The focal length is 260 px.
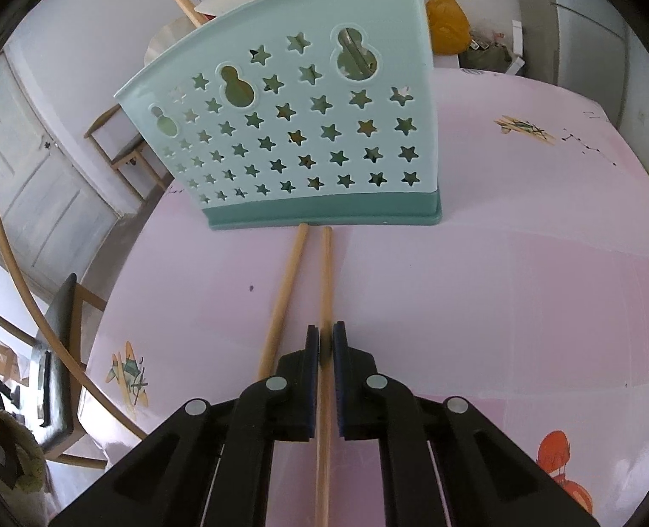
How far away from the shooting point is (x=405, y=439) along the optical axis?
0.169 feet

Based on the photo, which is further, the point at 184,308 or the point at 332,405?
the point at 184,308

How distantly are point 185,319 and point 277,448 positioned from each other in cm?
11.0

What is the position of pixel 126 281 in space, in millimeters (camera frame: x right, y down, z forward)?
(-208, 18, 217)

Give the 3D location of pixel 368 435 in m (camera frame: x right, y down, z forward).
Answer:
(0.013, 0.050, 0.064)

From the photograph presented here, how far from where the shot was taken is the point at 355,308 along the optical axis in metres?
0.136

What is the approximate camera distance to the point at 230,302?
0.530ft

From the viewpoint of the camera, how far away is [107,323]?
191 millimetres

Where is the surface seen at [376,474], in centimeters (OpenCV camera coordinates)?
(2.3, 9.3, 8.6)

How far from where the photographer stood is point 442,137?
0.654 feet

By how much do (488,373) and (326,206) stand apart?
133 mm

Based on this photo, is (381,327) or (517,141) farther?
(517,141)

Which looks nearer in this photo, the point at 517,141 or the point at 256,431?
the point at 256,431

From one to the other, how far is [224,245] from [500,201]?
0.206 m

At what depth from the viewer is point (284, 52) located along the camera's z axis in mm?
83

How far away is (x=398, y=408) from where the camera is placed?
2.47 inches

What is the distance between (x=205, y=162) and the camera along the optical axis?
150mm

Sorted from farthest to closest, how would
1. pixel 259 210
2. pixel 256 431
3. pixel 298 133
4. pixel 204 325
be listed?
pixel 259 210, pixel 204 325, pixel 298 133, pixel 256 431

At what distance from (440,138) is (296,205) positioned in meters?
0.146

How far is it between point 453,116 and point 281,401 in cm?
28.3

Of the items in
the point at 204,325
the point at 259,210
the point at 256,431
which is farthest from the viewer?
the point at 259,210

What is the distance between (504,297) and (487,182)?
93mm

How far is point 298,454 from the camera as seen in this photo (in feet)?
0.328
